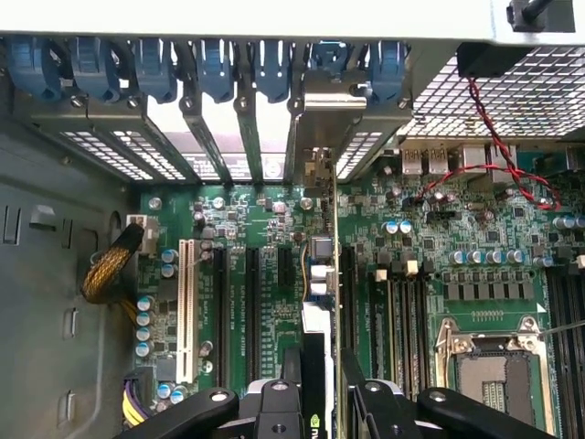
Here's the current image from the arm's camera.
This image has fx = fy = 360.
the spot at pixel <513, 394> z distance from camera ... 9 inches
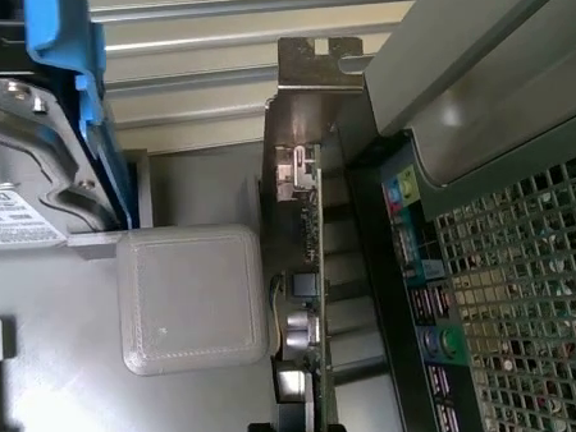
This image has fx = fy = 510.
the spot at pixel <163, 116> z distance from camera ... 10 inches
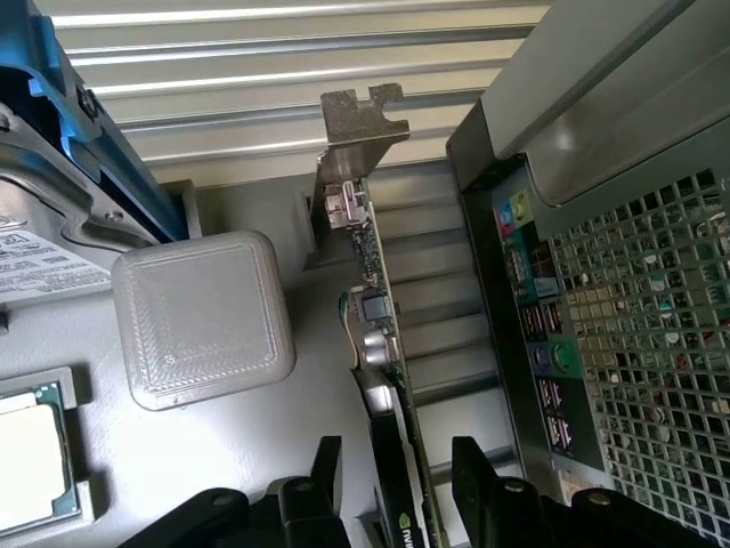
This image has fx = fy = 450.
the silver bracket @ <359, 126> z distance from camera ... 4 inches
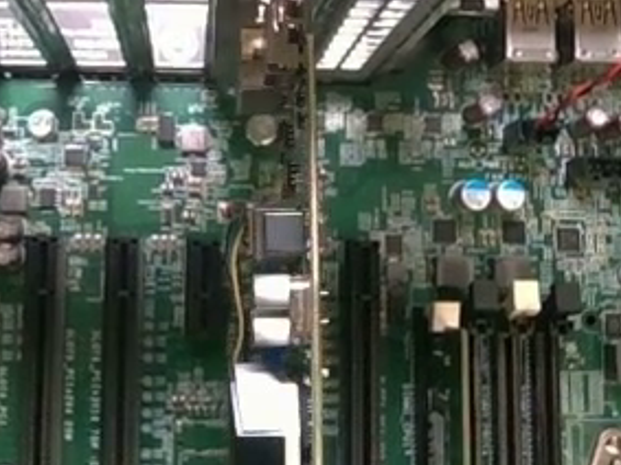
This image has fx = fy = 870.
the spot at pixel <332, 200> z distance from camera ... 9 inches
